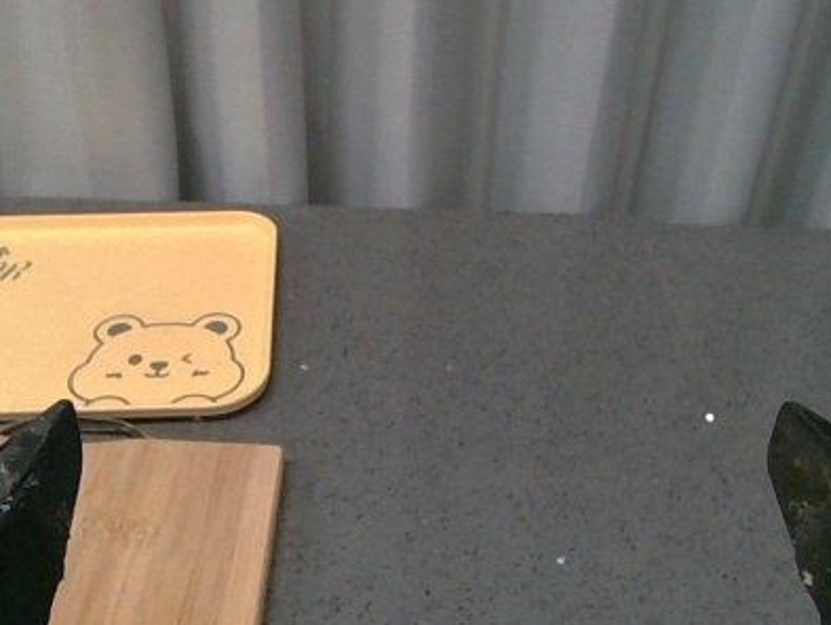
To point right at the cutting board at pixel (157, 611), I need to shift 86 millimetres to the left and 249 millimetres down.
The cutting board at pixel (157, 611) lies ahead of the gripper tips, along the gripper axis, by 154 millimetres.
